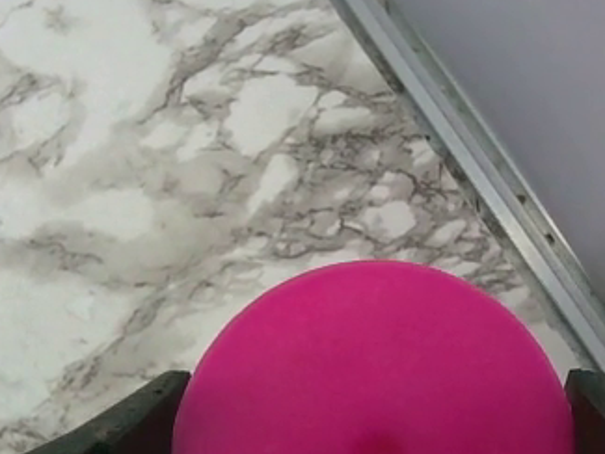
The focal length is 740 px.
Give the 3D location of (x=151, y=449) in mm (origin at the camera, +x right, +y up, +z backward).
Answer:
(-24, -36, -121)

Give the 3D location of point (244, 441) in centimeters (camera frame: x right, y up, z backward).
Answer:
(-1.0, -3.7, -12.7)

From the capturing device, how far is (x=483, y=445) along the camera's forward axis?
0.121 m

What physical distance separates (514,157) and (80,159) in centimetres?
25.8

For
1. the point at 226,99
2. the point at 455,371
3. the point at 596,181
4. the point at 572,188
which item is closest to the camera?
the point at 455,371

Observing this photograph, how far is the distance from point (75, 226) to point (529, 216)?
0.271 metres

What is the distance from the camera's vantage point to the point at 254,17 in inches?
17.98

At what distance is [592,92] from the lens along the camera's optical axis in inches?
13.80

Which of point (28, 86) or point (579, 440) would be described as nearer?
point (579, 440)

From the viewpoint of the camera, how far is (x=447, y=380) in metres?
0.125

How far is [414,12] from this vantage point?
19.05 inches

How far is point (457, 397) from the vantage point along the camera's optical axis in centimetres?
12.4

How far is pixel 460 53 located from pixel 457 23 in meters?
0.021

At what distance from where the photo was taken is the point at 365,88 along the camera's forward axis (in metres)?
0.443

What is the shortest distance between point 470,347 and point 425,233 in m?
0.293

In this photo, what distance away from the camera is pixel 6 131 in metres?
0.439

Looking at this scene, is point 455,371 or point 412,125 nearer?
point 455,371
